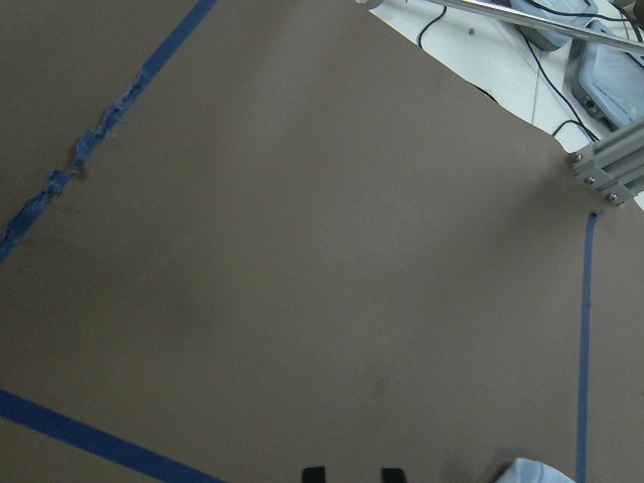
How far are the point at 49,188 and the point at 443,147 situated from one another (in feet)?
0.977

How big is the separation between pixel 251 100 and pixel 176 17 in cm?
7.7

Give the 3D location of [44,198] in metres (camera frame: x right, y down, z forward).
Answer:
(-0.147, -0.024, 0.247)

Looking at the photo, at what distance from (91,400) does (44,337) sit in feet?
0.124

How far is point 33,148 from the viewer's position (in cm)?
25.4

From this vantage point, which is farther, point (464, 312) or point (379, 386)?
point (464, 312)

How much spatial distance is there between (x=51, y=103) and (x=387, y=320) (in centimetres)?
24.3

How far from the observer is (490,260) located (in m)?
0.379

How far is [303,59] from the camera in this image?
1.205ft

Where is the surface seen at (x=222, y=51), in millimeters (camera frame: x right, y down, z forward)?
(-71, -138, 335)

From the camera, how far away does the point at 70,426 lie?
0.216 m

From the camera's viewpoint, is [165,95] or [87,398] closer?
[87,398]

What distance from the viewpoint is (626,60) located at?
827 mm

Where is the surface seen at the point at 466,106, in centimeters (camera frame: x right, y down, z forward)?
(13.5, -12.9, 43.9)

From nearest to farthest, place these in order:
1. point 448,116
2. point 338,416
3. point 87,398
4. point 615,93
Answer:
1. point 87,398
2. point 338,416
3. point 448,116
4. point 615,93

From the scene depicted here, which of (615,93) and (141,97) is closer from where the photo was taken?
(141,97)

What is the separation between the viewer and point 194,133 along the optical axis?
0.988 ft

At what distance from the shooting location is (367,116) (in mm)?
376

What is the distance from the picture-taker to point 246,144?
315 millimetres

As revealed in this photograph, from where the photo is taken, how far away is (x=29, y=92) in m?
0.264

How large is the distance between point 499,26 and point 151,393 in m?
0.740

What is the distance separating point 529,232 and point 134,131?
329 mm

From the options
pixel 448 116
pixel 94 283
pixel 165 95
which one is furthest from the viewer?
pixel 448 116
